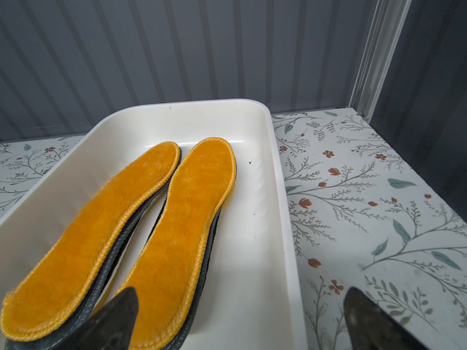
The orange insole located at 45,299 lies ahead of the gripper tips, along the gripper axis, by 4.3 cm.
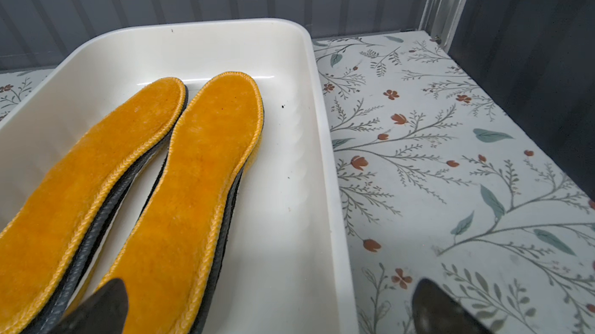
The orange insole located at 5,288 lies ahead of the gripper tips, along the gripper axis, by 4.7 cm.
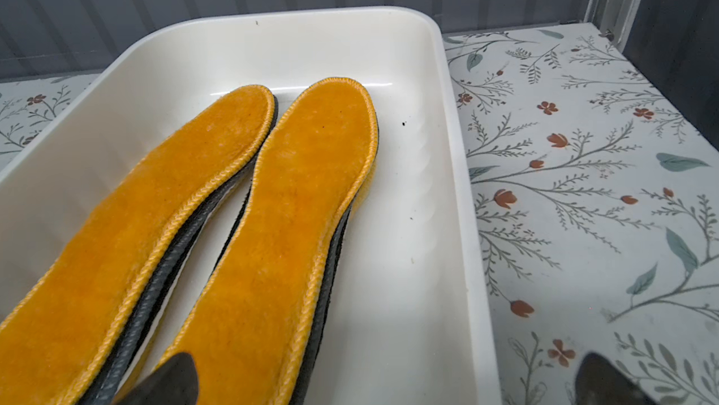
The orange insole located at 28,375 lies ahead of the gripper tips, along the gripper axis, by 4.3 cm.
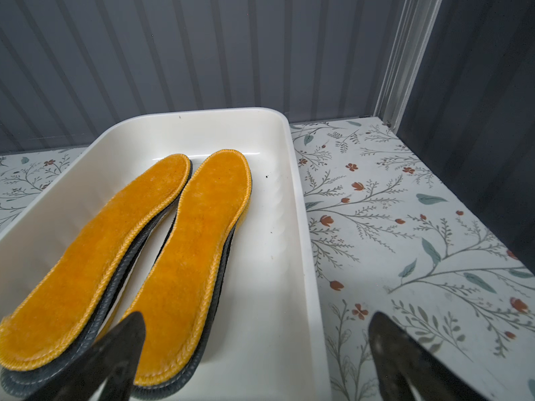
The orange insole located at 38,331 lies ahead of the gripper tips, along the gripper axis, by 3.9 cm.
